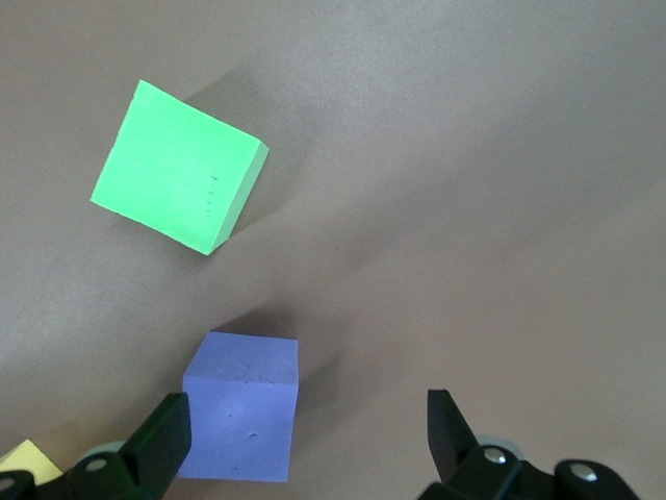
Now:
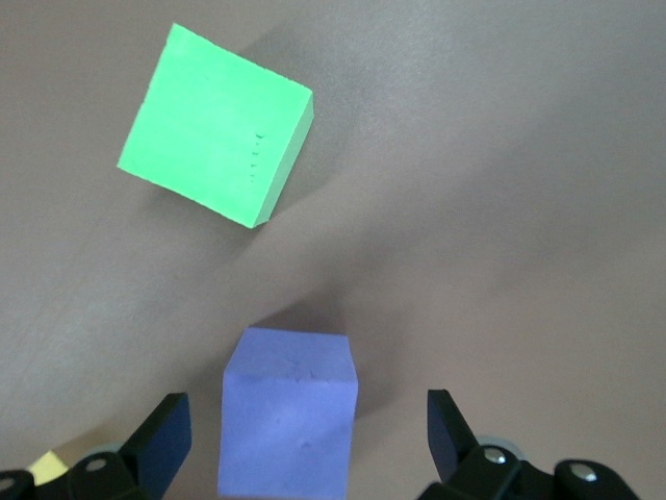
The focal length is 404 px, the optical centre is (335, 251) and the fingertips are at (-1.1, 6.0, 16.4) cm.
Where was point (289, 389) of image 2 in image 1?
[239, 389]
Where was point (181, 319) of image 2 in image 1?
[149, 323]
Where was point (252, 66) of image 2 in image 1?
[209, 118]
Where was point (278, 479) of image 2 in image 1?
[229, 465]
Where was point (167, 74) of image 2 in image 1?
[134, 123]
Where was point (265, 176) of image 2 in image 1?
[220, 212]
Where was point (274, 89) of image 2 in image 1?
[228, 138]
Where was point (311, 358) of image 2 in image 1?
[261, 362]
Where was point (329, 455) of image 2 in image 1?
[273, 445]
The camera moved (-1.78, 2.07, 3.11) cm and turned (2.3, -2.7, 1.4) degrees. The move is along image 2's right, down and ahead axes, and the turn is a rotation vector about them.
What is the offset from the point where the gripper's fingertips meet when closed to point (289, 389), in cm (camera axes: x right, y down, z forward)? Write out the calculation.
In image 1: (239, 389)
Lens distortion: small
Corrected for the turn = (239, 389) rotated by (-2.3, 2.7, -1.4) degrees = (261, 408)
Parallax in x = 261 - 289 = -28 px
Pixels from centre = 261 - 335 = -74 px
Depth = (focal length * move right - pixels from centre * move ahead) / parallax = (404 * (-1.78) - (-74) * 3.11) / (-28) = (-719.12 - (-230.14)) / (-28) = -488.98 / (-28) = 17.5 cm
Right of the camera = (x - centre x) * depth / focal length = (289 - 335) * 17.5 / 404 = -2.0 cm
Down from the camera = (y - centre y) * depth / focal length = (389 - 251) * 17.5 / 404 = 6.0 cm
From the fingertips = (right, down, depth) - fingertips = (-2.0, 6.0, 17.5) - (-1.1, 6.0, 16.4) = (-0.9, 0.0, 1.1) cm
Between the fingers? maybe
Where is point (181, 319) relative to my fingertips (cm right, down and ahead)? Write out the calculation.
In image 1: (149, 323)
Lens distortion: small
Corrected for the turn = (149, 323) rotated by (-2.3, 2.7, -1.4) degrees = (172, 342)
Parallax in y = 342 - 319 = 23 px
Pixels from centre = 342 - 251 = 91 px
Depth = (focal length * move down - pixels from centre * move ahead) / parallax = (404 * 2.07 - 91 * 3.11) / 23 = (836.28 - 283.01) / 23 = 553.27 / 23 = 24.1 cm
Right of the camera = (x - centre x) * depth / focal length = (181 - 335) * 24.1 / 404 = -9.2 cm
Down from the camera = (y - centre y) * depth / focal length = (319 - 251) * 24.1 / 404 = 4.1 cm
From the fingertips = (right, down, depth) - fingertips = (-9.2, 4.1, 24.1) - (-1.1, 6.0, 16.4) = (-8.1, -1.9, 7.7) cm
Between the fingers? no
